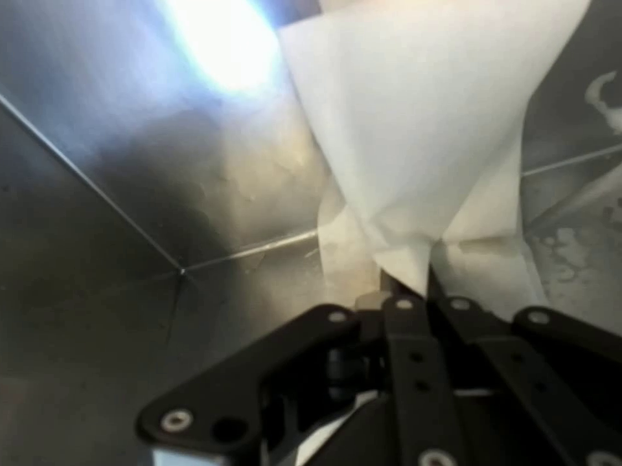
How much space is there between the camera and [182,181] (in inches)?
7.56

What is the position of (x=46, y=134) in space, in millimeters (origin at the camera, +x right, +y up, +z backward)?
(-95, 36, -172)

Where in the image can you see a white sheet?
(417,130)

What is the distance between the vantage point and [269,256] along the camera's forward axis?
220mm

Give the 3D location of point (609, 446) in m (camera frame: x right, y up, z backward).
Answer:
(0.045, -0.032, -0.071)

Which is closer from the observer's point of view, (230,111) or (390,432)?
(390,432)

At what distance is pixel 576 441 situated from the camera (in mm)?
72

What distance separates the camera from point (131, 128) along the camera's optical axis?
17.2 centimetres

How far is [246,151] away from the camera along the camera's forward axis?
0.592 ft

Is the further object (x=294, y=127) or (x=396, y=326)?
(x=294, y=127)

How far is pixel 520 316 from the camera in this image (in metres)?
0.120

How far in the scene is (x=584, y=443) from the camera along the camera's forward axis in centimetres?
7.2

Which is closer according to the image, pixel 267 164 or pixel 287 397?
pixel 287 397

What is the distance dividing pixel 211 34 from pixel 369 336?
10.1 cm

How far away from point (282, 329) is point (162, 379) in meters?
0.109

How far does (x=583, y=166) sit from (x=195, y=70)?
15.1 centimetres

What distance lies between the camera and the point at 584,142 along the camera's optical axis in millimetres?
179
